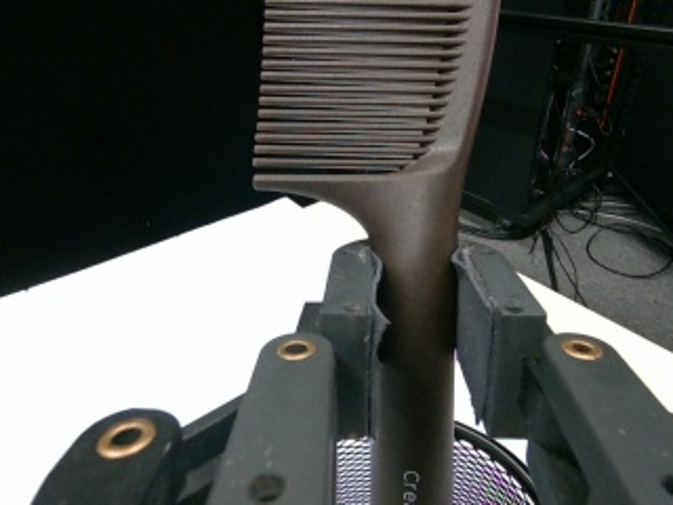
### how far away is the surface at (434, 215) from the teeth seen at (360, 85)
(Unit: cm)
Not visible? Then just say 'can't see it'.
3.2cm

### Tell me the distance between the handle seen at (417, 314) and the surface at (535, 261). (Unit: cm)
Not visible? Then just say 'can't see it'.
149.4cm

